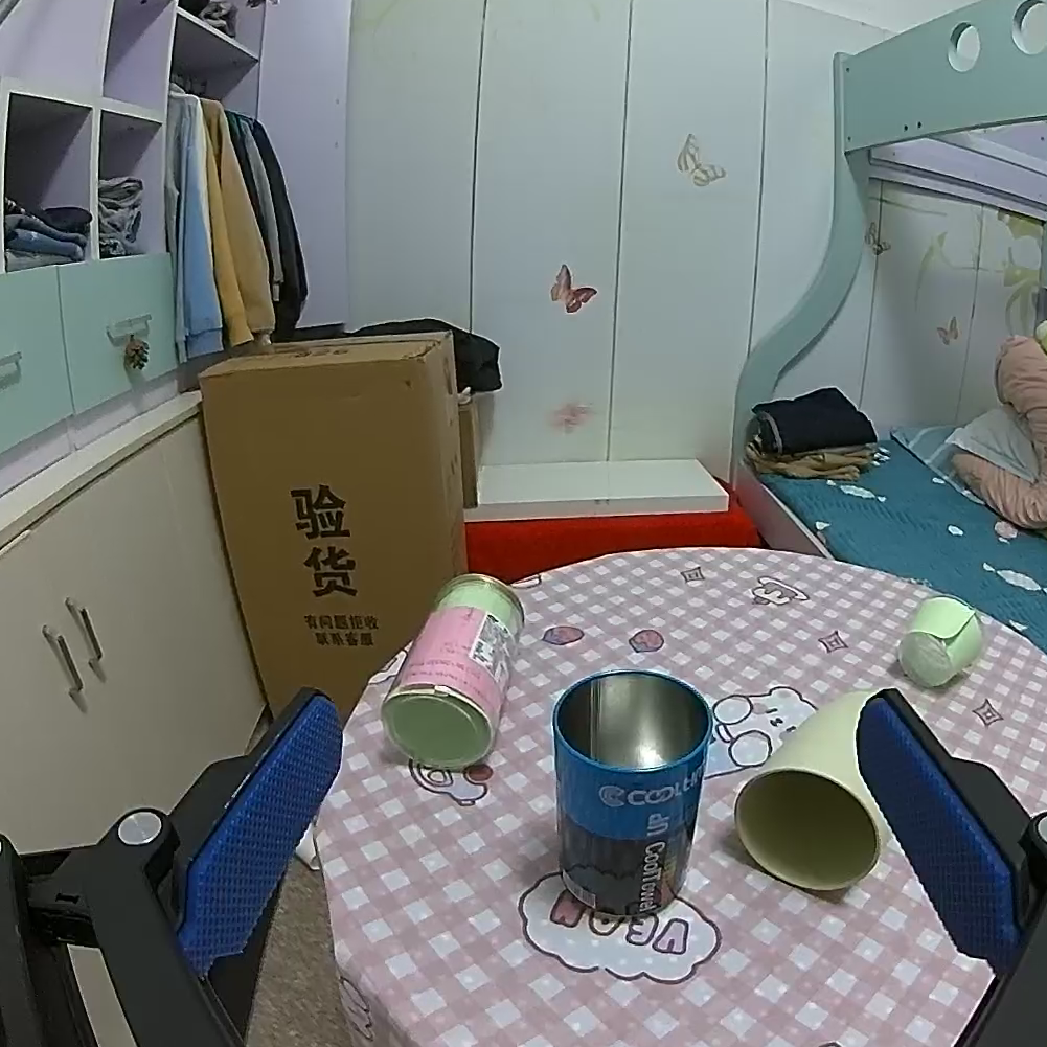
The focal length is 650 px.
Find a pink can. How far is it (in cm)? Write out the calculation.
Pixel: (452, 672)
Edge pixels: (402, 660), (509, 685)
Size in pixels = √((509 − 402)² + (685 − 660)²) = 110 px
True size ≈ 6.7 cm
Depth = focal length × true size ÷ size in pixels = 650 × 6.7 ÷ 110 = 39.6 cm
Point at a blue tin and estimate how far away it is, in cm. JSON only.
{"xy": [631, 807], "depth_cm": 23.7}
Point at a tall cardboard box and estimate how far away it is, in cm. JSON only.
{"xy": [339, 504], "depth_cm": 110.3}
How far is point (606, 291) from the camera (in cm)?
172.0
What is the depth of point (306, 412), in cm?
102.5
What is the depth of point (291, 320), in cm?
147.4
